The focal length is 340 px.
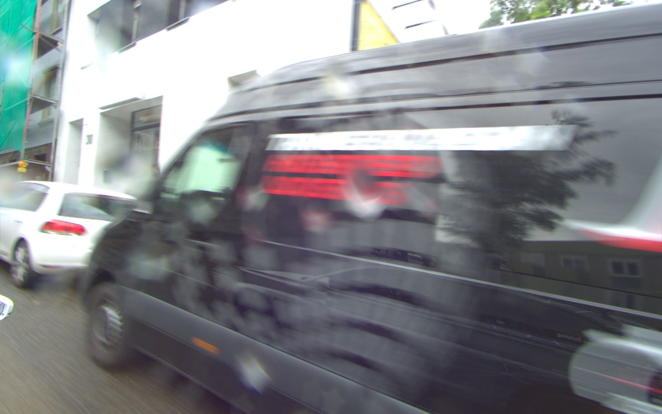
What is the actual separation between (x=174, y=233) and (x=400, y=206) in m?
1.78

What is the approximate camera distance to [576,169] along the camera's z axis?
52.4 inches

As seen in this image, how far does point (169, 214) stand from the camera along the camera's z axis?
2672mm

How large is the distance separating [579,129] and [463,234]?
1.95ft

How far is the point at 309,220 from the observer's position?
1.94 meters

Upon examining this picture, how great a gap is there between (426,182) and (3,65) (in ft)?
56.6

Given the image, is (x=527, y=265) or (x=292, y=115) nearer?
(x=527, y=265)

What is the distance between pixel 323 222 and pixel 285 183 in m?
0.41

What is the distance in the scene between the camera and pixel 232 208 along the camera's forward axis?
2258 millimetres

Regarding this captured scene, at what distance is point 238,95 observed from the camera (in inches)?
95.0

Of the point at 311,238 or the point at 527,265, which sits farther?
the point at 311,238

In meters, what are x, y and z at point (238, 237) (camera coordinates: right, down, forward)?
(-0.61, 0.13, 2.22)

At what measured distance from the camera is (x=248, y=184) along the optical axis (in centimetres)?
222

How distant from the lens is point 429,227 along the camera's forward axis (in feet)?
5.23

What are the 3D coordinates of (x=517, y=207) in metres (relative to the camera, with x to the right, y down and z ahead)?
(0.75, -0.04, 1.38)

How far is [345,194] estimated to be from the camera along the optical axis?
1865 millimetres

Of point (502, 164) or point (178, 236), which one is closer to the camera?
point (502, 164)

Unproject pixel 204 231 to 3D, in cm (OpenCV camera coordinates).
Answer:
(-86, 10, 228)

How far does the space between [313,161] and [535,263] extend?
1.26 meters

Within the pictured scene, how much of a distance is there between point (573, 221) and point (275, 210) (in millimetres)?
1460

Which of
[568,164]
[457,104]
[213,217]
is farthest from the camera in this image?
[213,217]

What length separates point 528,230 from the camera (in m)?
1.33

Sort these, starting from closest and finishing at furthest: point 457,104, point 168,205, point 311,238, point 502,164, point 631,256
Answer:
point 631,256 < point 502,164 < point 457,104 < point 311,238 < point 168,205
